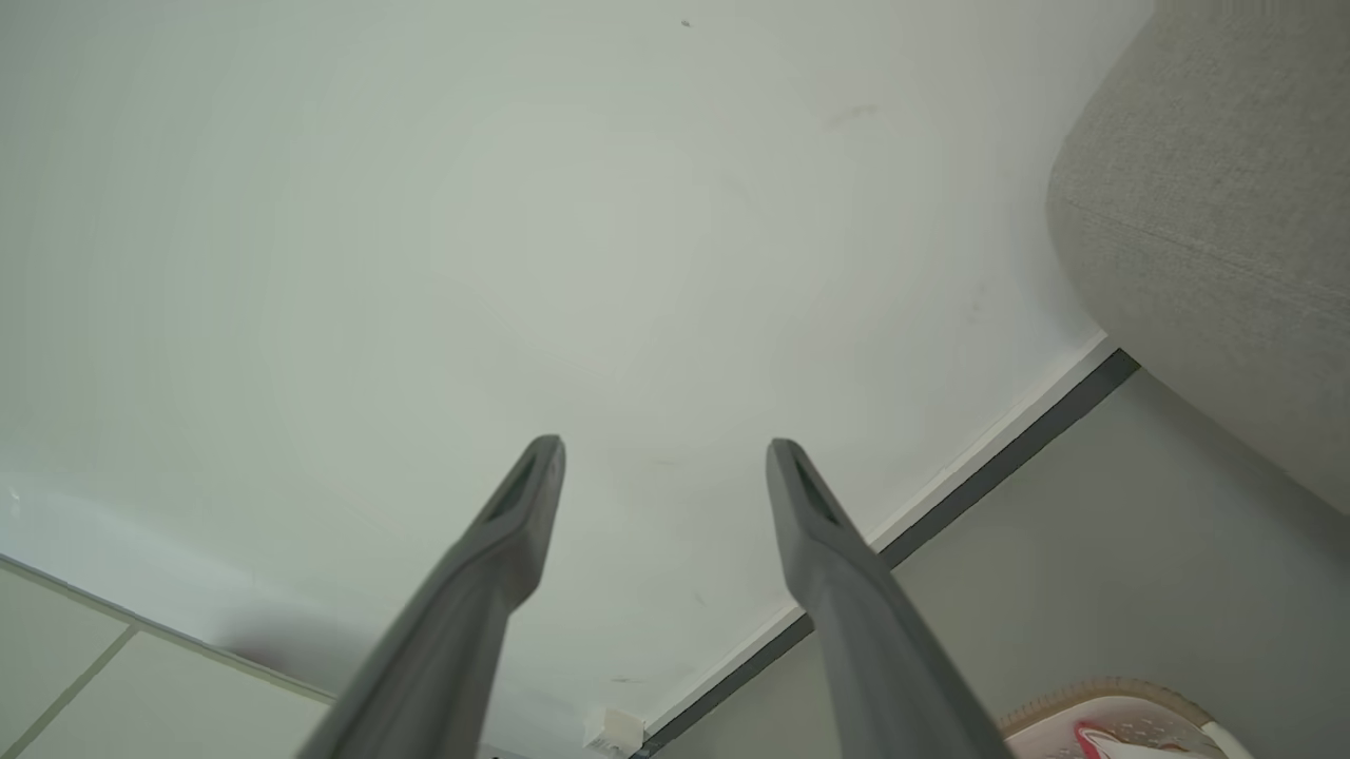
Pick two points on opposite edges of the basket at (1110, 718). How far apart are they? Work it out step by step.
Actual size ≈ 12.8 cm
Edge pixels: (1004, 718), (1211, 718)
Size in the image = 1211 − 1004 = 207 px
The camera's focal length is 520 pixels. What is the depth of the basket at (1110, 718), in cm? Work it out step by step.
Distance from the camera = focal length × actual size ÷ size in the image = 520 × 12.8 ÷ 207 = 32.2 cm
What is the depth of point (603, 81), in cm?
45.2
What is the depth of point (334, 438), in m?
0.693
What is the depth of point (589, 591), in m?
0.828
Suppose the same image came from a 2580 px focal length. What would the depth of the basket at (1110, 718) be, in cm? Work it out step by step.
Distance from the camera = focal length × actual size ÷ size in the image = 2580 × 12.8 ÷ 207 = 159.5 cm
